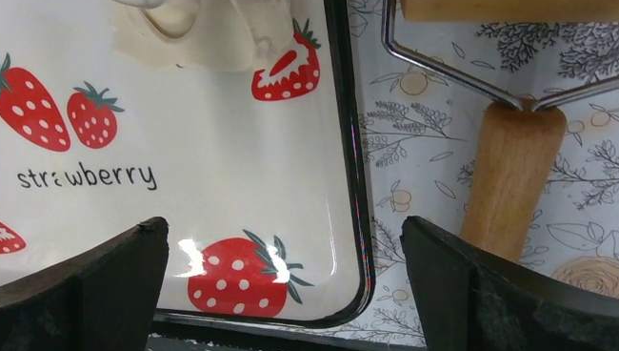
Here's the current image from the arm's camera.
Please determine whether point [31, 75] is closer to the camera than point [557, 39]. Answer: No
0.15 m — is point [443, 256] closer than that to the camera? Answer: Yes
Depth to point [284, 12], please. Answer in m. Answer: ~0.165 m
